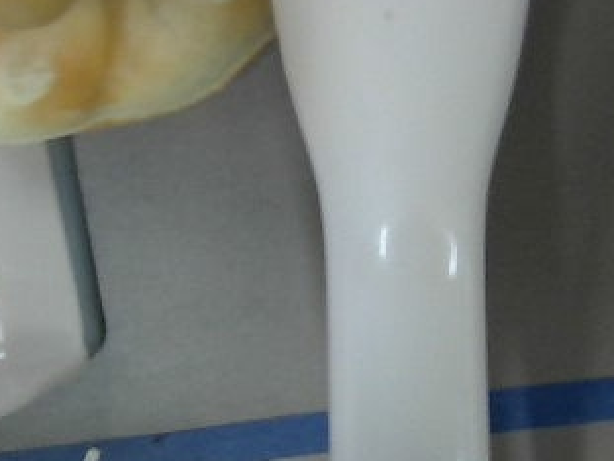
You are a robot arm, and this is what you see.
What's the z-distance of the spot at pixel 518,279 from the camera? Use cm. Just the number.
18.8
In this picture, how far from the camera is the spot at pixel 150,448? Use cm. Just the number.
20.1
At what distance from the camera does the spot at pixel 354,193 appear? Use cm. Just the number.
13.6
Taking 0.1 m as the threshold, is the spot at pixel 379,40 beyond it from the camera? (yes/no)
Yes.
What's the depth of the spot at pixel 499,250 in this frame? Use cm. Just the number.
18.7
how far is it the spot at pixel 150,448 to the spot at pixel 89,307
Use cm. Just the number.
3.5
